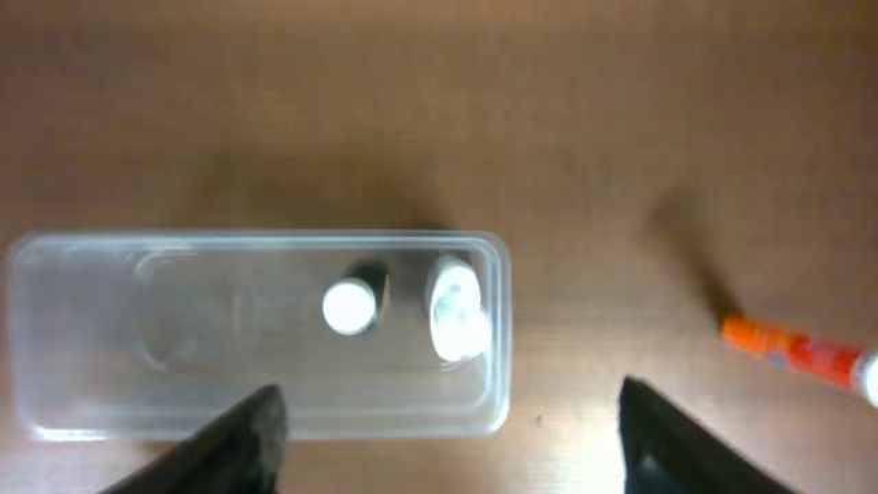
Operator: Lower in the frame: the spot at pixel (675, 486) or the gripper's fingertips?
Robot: the spot at pixel (675, 486)
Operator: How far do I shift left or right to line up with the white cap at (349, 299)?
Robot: 55 mm to the left
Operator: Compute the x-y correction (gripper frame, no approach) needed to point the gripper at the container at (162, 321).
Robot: 243 mm to the left; 153 mm down
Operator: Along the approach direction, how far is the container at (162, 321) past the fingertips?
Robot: around 254 mm
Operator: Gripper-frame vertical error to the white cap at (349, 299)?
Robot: 75 mm down
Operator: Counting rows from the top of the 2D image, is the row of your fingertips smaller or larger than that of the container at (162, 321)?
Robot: larger
